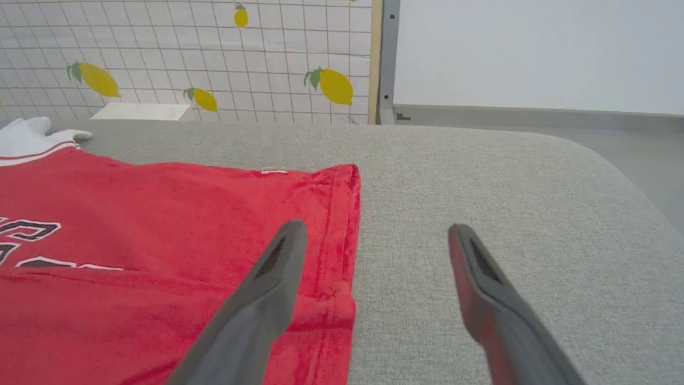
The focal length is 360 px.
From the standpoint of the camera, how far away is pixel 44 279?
243mm

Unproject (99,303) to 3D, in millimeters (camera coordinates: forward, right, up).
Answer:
(229, -151, -69)

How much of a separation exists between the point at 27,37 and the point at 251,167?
91.0cm

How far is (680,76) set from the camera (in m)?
0.996

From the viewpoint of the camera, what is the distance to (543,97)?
42.18 inches

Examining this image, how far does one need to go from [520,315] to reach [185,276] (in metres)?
0.224

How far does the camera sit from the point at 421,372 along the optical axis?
0.653 feet

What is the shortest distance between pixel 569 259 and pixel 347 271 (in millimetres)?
173

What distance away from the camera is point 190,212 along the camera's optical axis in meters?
0.297

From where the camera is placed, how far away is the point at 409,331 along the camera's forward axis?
0.217m

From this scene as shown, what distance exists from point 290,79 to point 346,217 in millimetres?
696

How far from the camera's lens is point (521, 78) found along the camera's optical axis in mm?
1041

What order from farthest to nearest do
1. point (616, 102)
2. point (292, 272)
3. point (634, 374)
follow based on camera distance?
point (616, 102), point (634, 374), point (292, 272)

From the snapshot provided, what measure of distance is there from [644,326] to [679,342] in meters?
0.022

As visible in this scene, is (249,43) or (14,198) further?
(249,43)

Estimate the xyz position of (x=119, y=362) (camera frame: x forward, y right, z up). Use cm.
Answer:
(20.0, -12.1, -9.3)

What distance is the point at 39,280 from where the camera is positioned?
0.243 meters

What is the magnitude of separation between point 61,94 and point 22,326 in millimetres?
988

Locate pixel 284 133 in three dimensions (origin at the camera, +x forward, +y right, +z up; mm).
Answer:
(424, -66, 67)

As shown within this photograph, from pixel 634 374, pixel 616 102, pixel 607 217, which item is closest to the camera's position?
pixel 634 374

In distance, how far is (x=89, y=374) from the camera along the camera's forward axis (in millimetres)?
196

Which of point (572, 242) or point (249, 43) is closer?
point (572, 242)

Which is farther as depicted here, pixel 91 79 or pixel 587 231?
pixel 91 79
